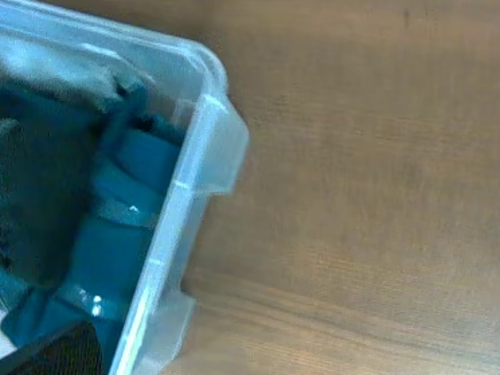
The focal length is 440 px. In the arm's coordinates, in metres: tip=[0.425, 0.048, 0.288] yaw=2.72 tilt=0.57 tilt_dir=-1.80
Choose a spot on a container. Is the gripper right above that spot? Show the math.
Container: at (180, 69)
Going straight down, the gripper lands at: (350, 268)
Offset right in the picture ≈ -0.117 m
Offset up in the picture ≈ 0.145 m
Picture right, in the arm's axes = (cos(yaw), sin(yaw)) = (cos(2.72), sin(2.72)) = (-0.912, 0.409)
Picture up, in the arm's axes = (-sin(yaw), cos(yaw)) = (-0.409, -0.912)
Move = offset right × picture right + offset up × picture up = -0.117 × (-0.912, 0.409) + 0.145 × (-0.409, -0.912) = (0.047, -0.180) m
Goal = tip + move = (0.425, 0.048) + (0.047, -0.180) = (0.472, -0.132) m
Distance to move = √(0.047² + (-0.180)²) = 0.186 m
Lined up (within 0.02 m)? 0.186 ≥ 0.02, so no
